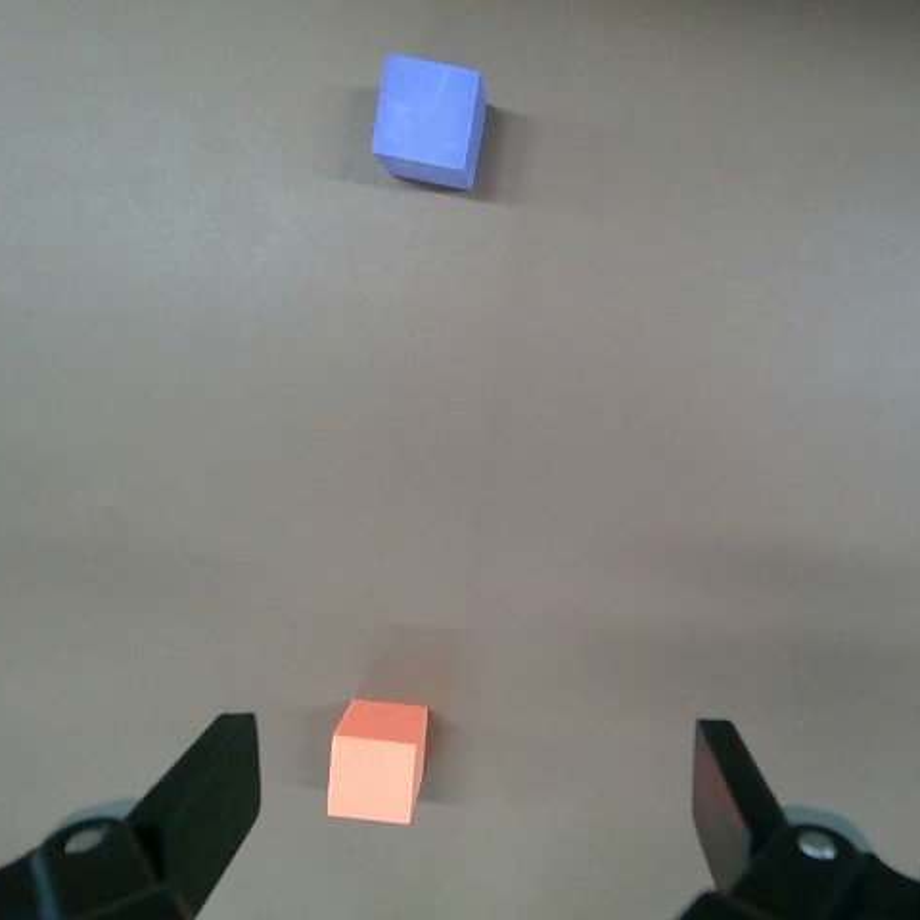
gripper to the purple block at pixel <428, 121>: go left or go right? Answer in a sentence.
Measured against the claw, the purple block at pixel <428, 121> lies left.
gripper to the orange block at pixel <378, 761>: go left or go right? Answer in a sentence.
Measured against the claw, the orange block at pixel <378, 761> lies left.
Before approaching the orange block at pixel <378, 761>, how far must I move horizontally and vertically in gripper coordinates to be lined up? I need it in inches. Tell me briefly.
You'd move 3.8 inches to the left and 7.6 inches down.
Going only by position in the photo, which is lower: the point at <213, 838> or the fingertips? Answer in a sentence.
The point at <213, 838> is lower in the photo.
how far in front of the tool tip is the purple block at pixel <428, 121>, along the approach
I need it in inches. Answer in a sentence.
The approach-axis offset between the TCP and the purple block at pixel <428, 121> is 12.8 inches.
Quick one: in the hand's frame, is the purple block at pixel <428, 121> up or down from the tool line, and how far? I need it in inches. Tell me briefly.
Move the gripper 9.3 inches up.
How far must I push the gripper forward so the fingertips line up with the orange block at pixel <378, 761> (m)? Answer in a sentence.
The gripper's remaining advance to be level with the orange block at pixel <378, 761> is 0.343 meters.
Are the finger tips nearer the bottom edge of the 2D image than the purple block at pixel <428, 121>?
Yes.
